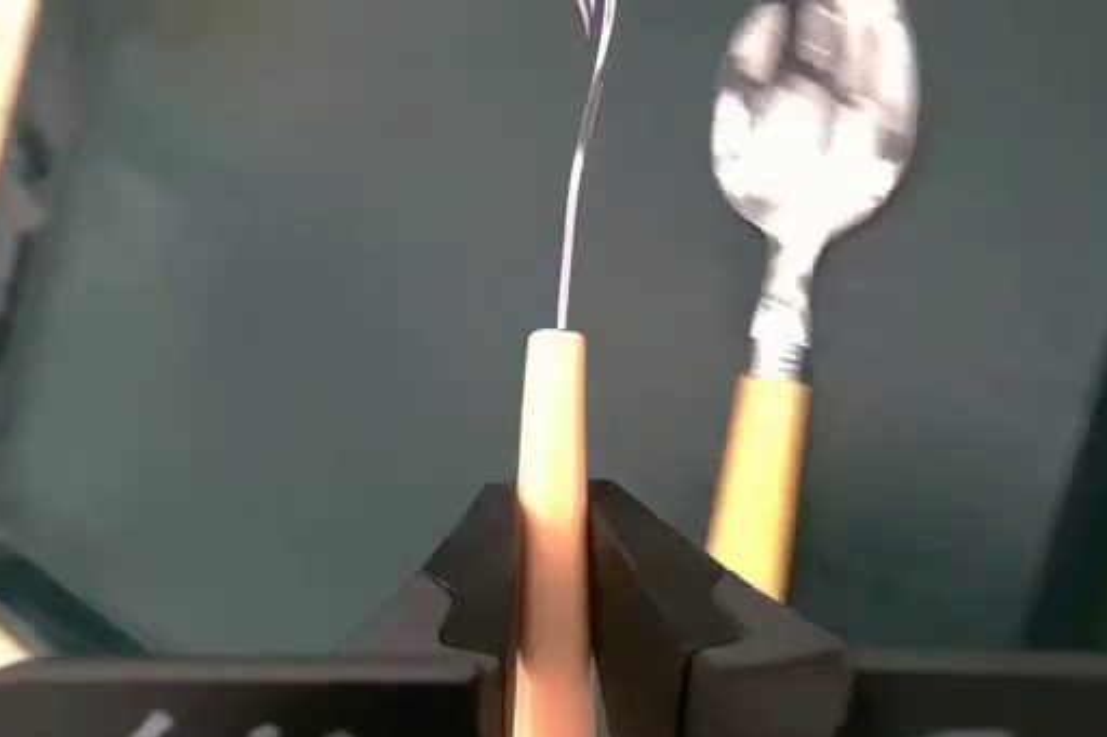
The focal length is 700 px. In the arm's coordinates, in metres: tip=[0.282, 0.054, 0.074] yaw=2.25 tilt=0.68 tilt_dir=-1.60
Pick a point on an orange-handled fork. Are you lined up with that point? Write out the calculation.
Orange-handled fork: pixel (558, 433)
Where the gripper would land if lowered straight down: (664, 483)
Error right in the image ~ 0.008 m, after correcting for the viewing angle (in raw pixels, the point is left of the landing spot)
Error up in the image ~ 0.012 m
Image right, in the arm's axes = (cos(yaw), sin(yaw)) = (cos(2.25), sin(2.25)) = (-0.628, 0.778)
Image up, in the arm's axes = (-sin(yaw), cos(yaw)) = (-0.778, -0.628)
Move = error right * image right + error up * image up = 0.008 * (-0.628, 0.778) + 0.012 * (-0.778, -0.628) = (-0.014, -0.001) m
Goal = tip + move = (0.282, 0.054) + (-0.014, -0.001) = (0.268, 0.053) m
Distance to move = sqrt((-0.014)**2 + (-0.001)**2) = 0.014 m
Lined up (within 0.02 m)? 0.014 < 0.02, so yes
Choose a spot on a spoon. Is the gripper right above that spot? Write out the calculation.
Spoon: pixel (805, 130)
Where the gripper would land if lowered straight down: (664, 483)
Error right in the image ~ 0.033 m
Error up in the image ~ 0.081 m
Image right, in the arm's axes = (cos(yaw), sin(yaw)) = (cos(2.25), sin(2.25)) = (-0.628, 0.778)
Image up, in the arm's axes = (-sin(yaw), cos(yaw)) = (-0.778, -0.628)
Move = error right * image right + error up * image up = 0.033 * (-0.628, 0.778) + 0.081 * (-0.778, -0.628) = (-0.084, -0.025) m
Goal = tip + move = (0.282, 0.054) + (-0.084, -0.025) = (0.198, 0.029) m
Distance to move = sqrt((-0.084)**2 + (-0.025)**2) = 0.088 m
Lined up (within 0.02 m)? 0.088 >= 0.02, so no
